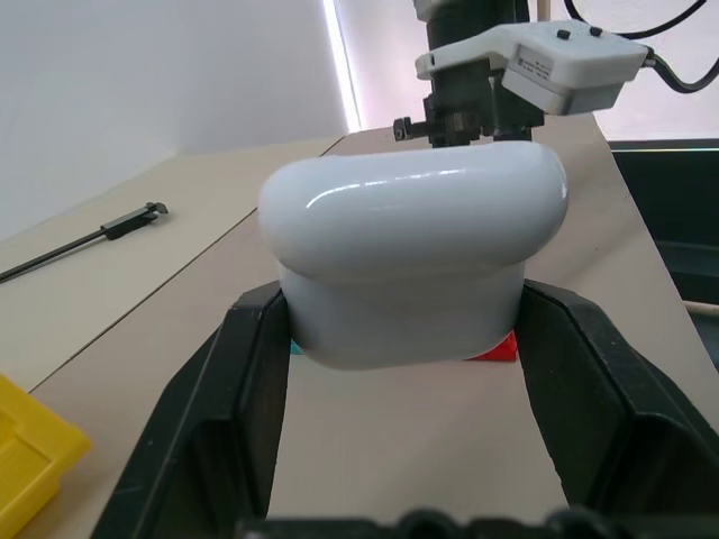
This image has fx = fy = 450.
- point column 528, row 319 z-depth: 9 centimeters
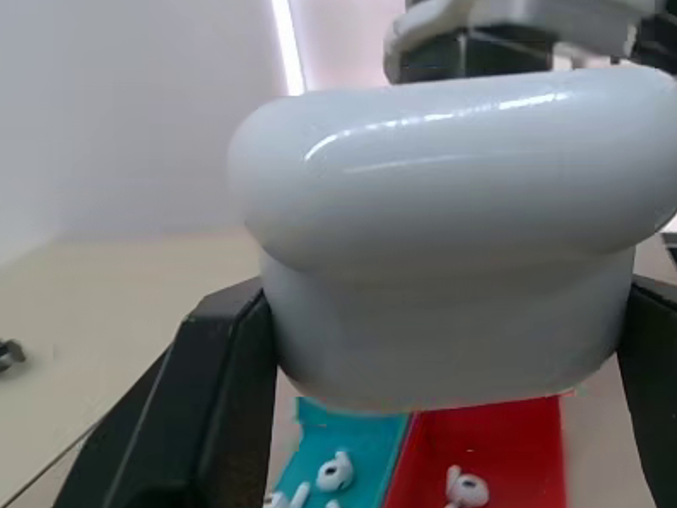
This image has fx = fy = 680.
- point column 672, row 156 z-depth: 7 centimeters
